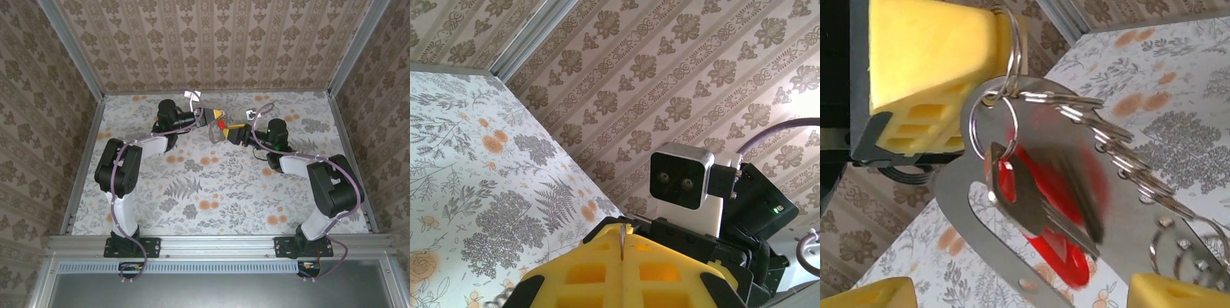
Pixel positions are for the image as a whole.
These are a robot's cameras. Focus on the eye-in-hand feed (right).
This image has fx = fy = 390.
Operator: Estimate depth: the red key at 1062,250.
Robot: 11.1 centimeters
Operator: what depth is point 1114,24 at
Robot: 73.8 centimeters
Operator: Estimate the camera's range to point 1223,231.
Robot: 28.7 centimeters
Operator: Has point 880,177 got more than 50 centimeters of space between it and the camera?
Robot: yes
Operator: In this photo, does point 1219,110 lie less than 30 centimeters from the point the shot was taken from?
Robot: no
